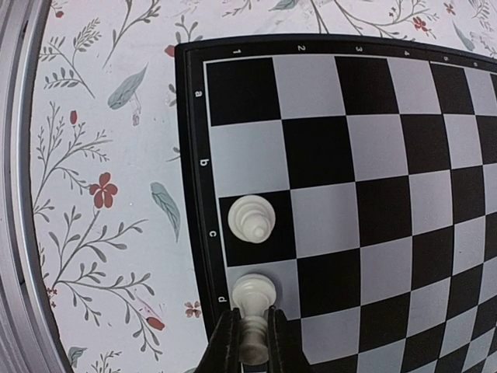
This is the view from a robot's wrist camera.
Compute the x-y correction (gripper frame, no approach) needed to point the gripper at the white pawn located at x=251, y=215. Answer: Shift 1 millimeter left and 31 millimeters up.
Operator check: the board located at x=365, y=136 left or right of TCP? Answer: right
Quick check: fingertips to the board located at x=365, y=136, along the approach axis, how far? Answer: The board located at x=365, y=136 is 53 millimeters ahead.
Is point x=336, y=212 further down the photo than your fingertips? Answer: Nope.
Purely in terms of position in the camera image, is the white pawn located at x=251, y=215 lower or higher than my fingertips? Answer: In the camera image, the white pawn located at x=251, y=215 appears higher than the fingertips.
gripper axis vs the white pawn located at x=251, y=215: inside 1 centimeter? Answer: Nope.
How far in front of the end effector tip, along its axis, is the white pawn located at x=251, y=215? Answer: Around 29 millimeters forward.
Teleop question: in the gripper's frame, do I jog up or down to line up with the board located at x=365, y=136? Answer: Go up.
